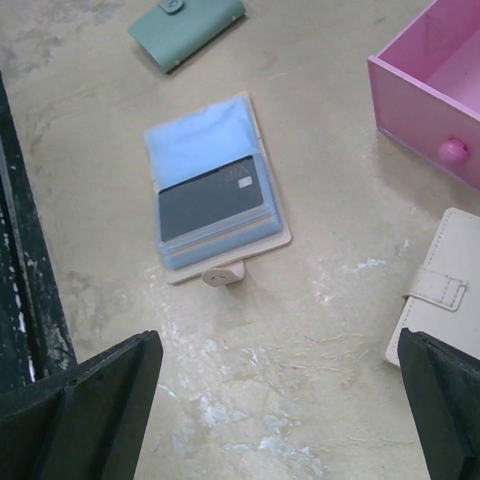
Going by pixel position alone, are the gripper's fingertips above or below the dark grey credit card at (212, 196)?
below
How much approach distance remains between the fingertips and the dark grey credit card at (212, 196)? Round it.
20 cm
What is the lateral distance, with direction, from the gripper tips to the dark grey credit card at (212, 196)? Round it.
left: 5 cm
